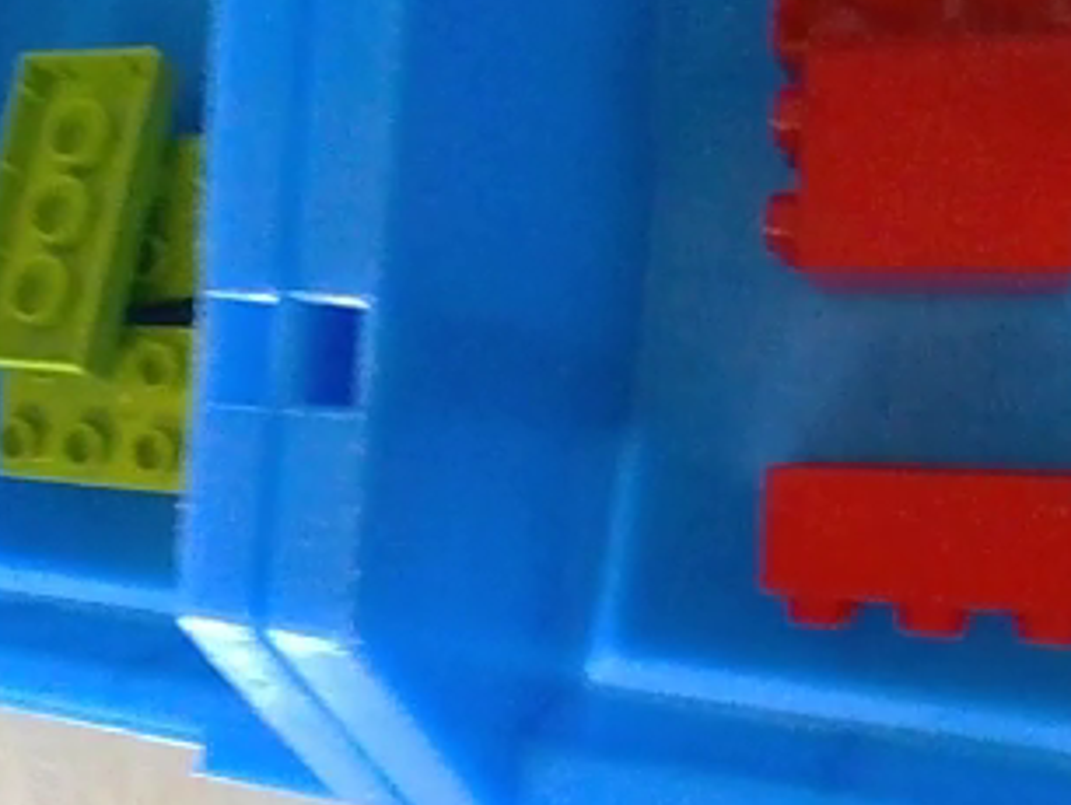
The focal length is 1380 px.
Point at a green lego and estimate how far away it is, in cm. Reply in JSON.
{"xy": [68, 194], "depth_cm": 26.2}
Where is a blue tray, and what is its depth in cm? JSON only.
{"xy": [512, 351], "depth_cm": 18.6}
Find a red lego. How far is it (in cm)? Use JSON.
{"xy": [1065, 551], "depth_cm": 18.7}
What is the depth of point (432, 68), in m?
0.154
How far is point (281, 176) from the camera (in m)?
0.151
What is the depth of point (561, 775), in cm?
19.6
